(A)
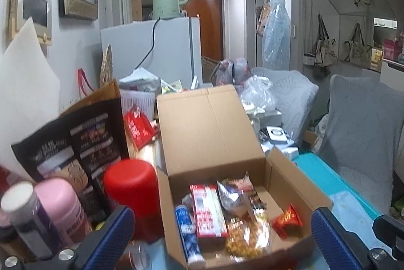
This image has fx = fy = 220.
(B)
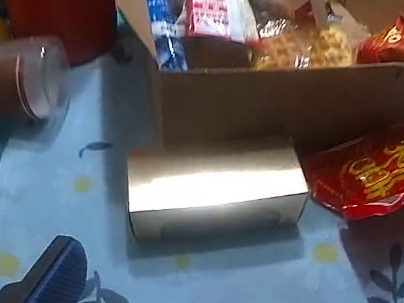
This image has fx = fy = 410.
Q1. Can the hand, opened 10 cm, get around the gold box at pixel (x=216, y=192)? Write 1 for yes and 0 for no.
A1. 1

